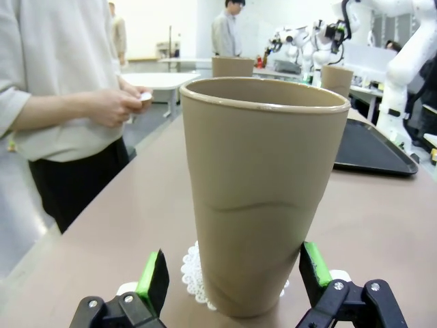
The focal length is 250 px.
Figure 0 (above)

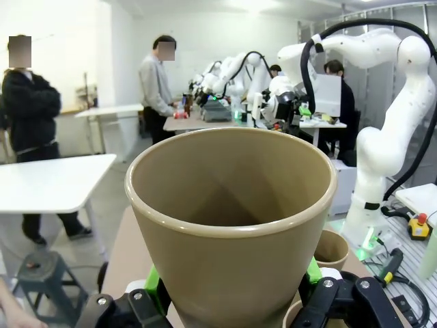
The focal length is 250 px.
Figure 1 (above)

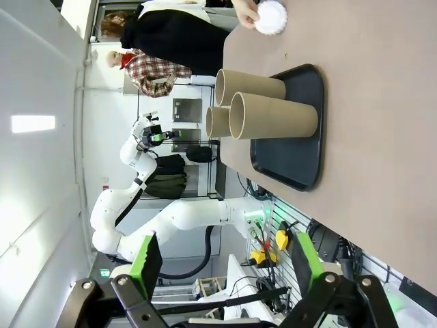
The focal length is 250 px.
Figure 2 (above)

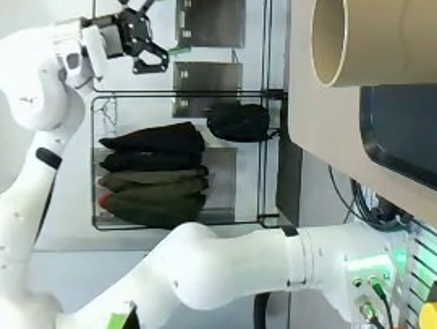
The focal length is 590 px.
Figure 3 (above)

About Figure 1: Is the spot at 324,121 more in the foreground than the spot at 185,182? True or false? false
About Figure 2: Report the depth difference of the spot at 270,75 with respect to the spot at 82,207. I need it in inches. approx. -132.6 inches
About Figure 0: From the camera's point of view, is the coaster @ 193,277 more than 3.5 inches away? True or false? true
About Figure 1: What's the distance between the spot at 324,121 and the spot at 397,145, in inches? approx. 69.8 inches
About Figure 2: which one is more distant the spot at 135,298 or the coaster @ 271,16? the coaster @ 271,16
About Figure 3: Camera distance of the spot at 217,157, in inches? approx. 171.4 inches
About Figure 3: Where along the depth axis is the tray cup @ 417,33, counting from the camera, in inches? approx. 15.9 inches
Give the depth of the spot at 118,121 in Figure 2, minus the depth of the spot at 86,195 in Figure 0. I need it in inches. 138.2 inches
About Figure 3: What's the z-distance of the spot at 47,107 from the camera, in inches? approx. 37.4 inches
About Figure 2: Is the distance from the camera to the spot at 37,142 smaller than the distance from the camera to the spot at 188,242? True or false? true
